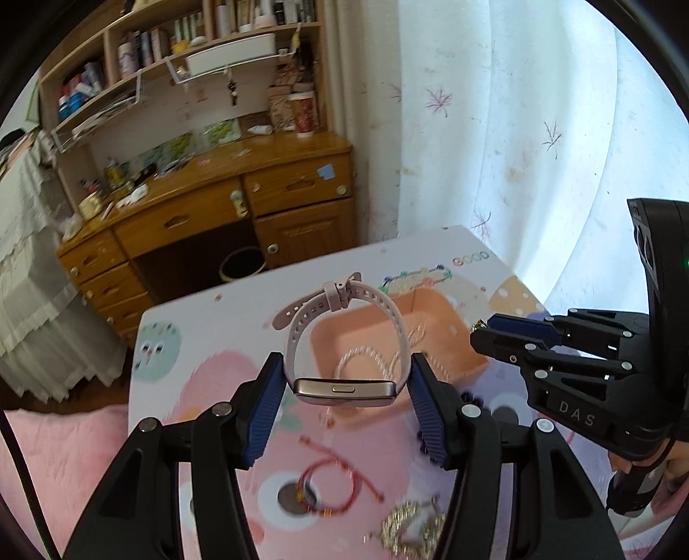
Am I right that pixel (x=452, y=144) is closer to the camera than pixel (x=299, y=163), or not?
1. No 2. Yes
2

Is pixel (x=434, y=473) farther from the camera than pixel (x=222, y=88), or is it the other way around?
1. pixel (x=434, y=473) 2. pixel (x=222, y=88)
2

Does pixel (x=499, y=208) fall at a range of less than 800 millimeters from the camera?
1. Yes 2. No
1

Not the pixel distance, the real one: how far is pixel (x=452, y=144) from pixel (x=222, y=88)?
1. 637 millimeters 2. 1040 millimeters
2

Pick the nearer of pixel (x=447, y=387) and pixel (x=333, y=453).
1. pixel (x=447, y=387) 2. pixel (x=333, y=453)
1

